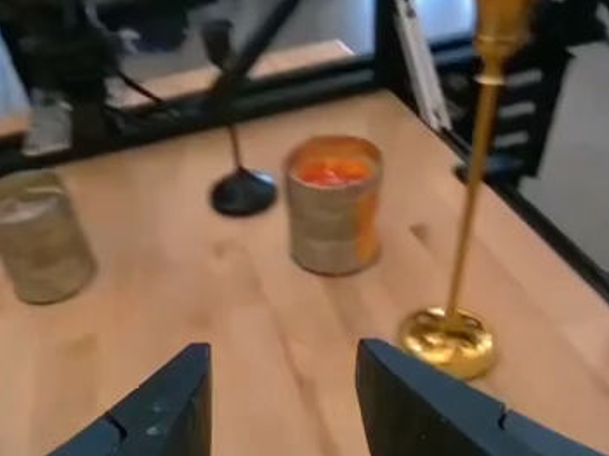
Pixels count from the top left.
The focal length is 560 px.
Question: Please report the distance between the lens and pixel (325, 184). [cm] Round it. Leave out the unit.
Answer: 44

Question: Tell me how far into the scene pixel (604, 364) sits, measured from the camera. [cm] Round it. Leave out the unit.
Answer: 40

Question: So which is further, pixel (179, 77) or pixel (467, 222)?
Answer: pixel (179, 77)

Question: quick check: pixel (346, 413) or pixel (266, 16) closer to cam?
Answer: pixel (346, 413)

